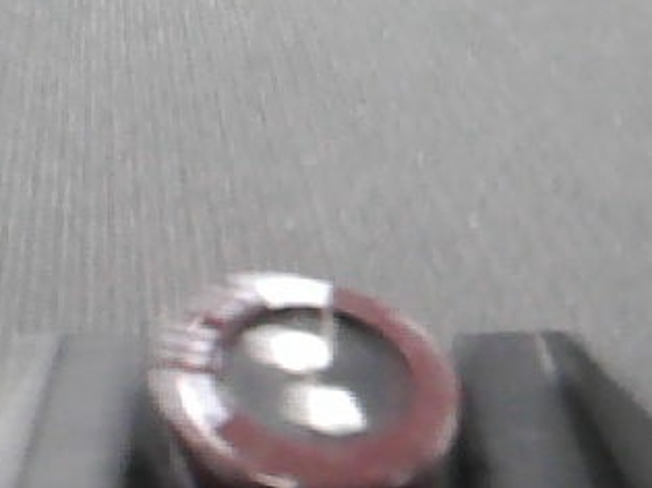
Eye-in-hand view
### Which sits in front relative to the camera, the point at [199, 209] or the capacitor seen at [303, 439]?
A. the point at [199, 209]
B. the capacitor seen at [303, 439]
B

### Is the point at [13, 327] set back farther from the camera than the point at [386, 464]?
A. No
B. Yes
B

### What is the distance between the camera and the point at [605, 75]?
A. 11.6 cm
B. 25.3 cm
B

